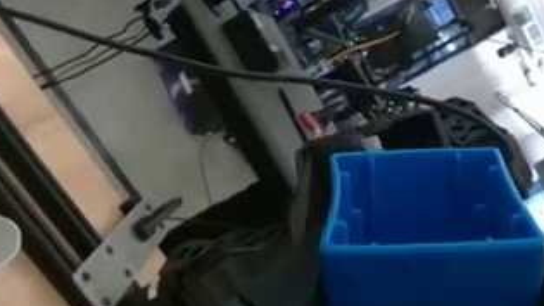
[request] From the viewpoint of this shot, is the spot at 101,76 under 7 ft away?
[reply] no
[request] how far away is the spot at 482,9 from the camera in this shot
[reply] 14.7 ft
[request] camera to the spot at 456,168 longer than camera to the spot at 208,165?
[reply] no
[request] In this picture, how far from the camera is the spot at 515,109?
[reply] 14.9 ft
